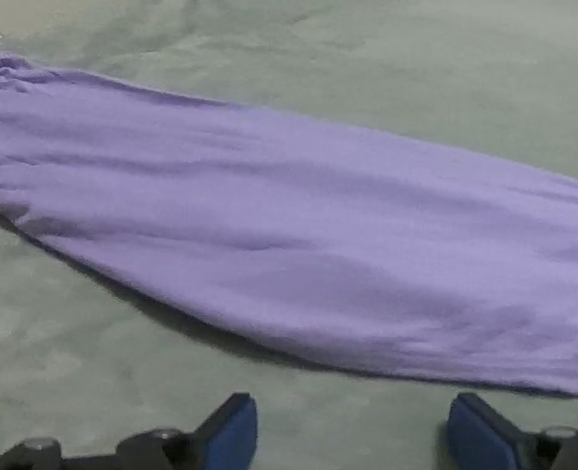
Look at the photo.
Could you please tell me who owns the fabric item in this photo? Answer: I'm sorry, but the photo can't show who owns it.
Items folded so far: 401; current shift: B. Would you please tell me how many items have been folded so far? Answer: 401 items
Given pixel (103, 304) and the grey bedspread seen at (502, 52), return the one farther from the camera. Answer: the grey bedspread seen at (502, 52)
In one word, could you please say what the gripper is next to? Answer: Cloth
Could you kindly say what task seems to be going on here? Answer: The gripper seems to be getting ready to handle or fold a piece of fabric.
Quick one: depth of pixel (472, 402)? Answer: 12.5 cm
